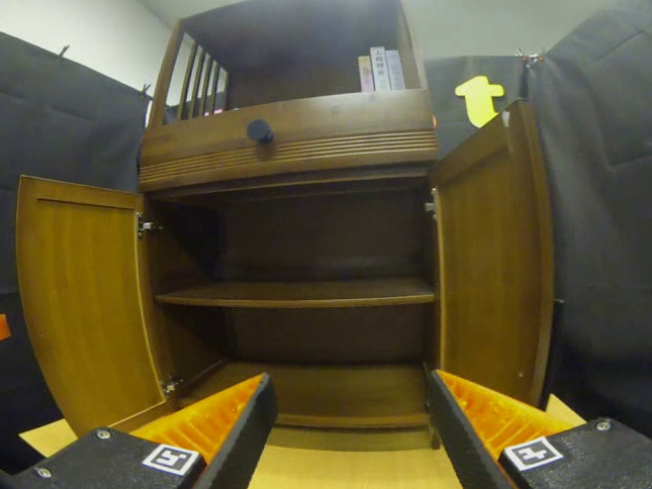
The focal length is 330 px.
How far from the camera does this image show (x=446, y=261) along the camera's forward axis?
44.0 cm

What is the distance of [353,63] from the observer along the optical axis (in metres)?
0.780

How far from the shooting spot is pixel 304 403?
62.0 cm

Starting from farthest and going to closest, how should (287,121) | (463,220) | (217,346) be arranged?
(217,346)
(287,121)
(463,220)

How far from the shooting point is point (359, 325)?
854mm

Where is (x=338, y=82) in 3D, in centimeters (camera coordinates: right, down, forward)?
(2.6, -50.5, 79.3)

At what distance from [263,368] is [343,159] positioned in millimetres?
668

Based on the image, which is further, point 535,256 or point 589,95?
point 589,95

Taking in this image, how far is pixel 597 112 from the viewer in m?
0.607

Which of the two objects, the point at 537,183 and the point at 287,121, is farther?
the point at 287,121

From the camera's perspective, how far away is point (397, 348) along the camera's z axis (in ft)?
2.756

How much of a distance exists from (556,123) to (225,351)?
132.4 cm

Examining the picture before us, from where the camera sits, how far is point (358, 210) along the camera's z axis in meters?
0.815

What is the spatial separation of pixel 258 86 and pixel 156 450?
99.1 centimetres

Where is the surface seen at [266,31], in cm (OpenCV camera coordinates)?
(-16.9, -62.2, 66.6)

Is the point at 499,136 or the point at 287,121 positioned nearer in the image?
the point at 499,136

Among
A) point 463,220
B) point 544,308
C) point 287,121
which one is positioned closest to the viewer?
point 544,308

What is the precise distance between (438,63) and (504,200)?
1.294 metres

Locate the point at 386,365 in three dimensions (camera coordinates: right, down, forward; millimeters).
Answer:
(159, 373, 815)

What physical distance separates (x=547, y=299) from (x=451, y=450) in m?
0.151

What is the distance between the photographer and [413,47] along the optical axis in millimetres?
488

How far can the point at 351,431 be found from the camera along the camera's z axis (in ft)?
1.984

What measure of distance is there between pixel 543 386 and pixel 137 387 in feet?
2.106
